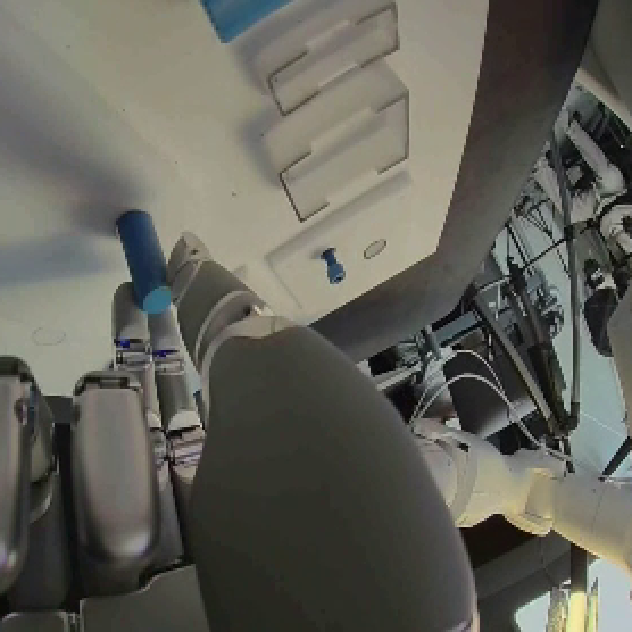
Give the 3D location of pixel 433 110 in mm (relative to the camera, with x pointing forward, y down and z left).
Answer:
(172, -99, -74)

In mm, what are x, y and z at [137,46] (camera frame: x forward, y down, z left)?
(78, -76, 53)

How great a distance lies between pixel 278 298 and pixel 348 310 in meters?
0.15

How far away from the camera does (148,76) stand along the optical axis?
0.09m

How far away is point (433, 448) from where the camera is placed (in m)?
0.36

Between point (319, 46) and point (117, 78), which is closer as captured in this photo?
point (117, 78)

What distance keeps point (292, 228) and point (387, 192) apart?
0.07 meters

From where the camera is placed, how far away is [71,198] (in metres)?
0.10

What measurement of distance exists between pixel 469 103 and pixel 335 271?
0.438 feet

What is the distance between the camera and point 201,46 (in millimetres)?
91

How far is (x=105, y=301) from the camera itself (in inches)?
6.40

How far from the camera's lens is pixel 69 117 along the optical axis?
79mm

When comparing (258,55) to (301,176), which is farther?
(301,176)

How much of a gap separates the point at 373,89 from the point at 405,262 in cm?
23.4

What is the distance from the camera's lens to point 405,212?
251 mm

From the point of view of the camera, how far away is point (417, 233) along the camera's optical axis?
29.6cm

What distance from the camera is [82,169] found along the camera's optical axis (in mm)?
96

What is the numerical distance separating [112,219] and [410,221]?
0.23 m

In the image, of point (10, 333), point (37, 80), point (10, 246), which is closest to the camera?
point (37, 80)

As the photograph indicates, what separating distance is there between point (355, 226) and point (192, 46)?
15.5 cm

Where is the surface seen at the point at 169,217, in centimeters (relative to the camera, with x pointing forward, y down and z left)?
(14.4, -4.3, 7.3)

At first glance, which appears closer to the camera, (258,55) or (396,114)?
(258,55)

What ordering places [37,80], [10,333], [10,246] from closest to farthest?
[37,80] → [10,246] → [10,333]
